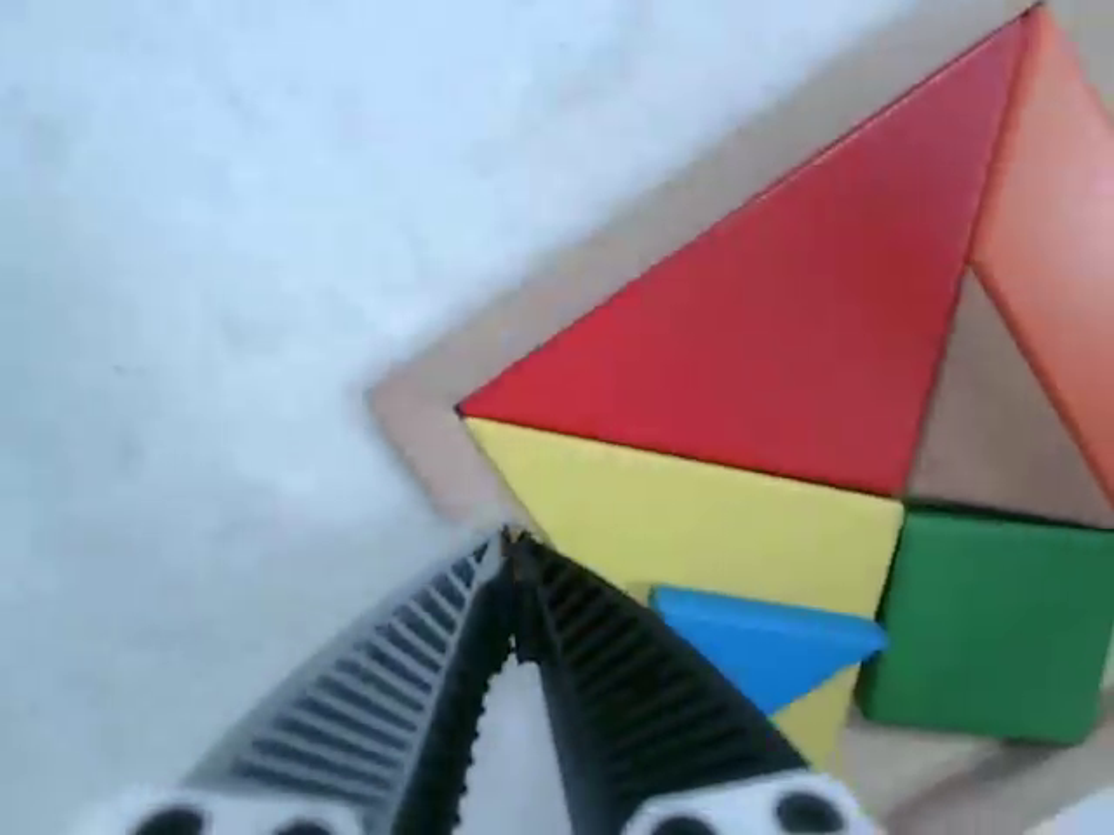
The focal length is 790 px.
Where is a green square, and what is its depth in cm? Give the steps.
Location: (994, 620)
Opposite edges: (974, 732), (1006, 513)
Size in pixels = sqrt((1006 - 974)**2 + (732 - 513)**2) = 221 px
True size ~ 3.4 cm
Distance from the camera = focal length * true size / size in pixels = 790 * 3.4 / 221 = 12.2 cm
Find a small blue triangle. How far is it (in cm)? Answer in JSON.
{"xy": [766, 634], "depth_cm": 11.5}
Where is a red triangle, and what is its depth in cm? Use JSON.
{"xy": [766, 331], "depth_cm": 10.9}
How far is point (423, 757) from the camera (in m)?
0.087
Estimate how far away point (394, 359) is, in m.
0.115
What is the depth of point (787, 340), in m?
0.110
